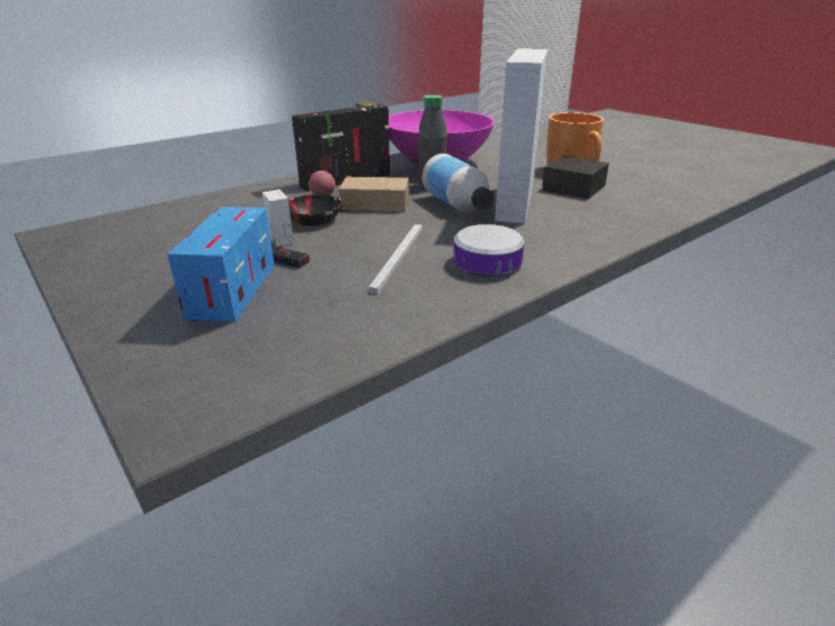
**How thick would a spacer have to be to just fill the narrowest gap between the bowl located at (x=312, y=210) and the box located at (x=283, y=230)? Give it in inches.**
0.8

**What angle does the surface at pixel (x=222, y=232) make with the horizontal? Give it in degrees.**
0

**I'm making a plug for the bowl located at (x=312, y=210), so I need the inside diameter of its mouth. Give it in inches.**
3.2

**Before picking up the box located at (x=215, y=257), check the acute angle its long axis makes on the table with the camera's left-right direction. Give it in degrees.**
85

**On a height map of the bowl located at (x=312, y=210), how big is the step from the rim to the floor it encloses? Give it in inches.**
0.9

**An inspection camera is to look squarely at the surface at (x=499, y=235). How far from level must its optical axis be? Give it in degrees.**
90

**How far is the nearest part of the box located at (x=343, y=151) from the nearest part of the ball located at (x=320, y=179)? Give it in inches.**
0.7

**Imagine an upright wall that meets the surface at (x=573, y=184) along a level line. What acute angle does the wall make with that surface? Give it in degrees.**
0

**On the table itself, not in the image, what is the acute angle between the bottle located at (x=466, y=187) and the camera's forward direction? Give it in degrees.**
26

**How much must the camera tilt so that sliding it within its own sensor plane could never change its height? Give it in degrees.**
59

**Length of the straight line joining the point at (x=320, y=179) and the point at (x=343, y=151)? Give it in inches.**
3.6

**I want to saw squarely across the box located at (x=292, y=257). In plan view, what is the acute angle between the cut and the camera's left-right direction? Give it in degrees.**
63

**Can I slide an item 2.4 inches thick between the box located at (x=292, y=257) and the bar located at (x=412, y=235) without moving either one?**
Yep

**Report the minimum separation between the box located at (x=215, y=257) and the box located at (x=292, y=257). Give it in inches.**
0.3

